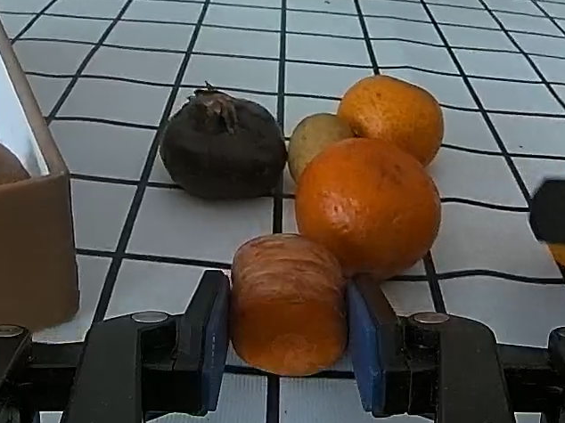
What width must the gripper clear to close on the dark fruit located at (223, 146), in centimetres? Around 4.2 cm across.
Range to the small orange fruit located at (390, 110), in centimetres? It's roughly 23.0 cm from the lens.
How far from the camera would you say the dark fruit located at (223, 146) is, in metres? Roughly 0.214 m from the viewpoint.
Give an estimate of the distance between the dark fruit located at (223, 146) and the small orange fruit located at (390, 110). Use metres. Straight line: 0.060 m.
